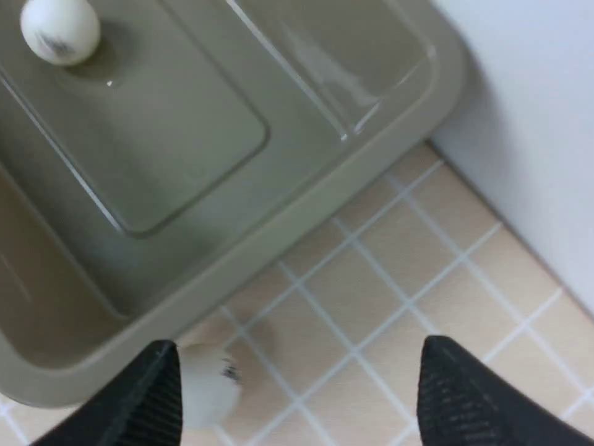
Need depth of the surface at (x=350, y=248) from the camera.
30.9cm
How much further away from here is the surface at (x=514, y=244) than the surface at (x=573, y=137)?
8.0cm
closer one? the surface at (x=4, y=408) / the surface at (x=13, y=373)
the surface at (x=13, y=373)
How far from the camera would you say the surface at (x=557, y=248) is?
30.0cm
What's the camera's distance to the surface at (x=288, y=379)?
29.3cm
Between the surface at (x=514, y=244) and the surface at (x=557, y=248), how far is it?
2.2cm
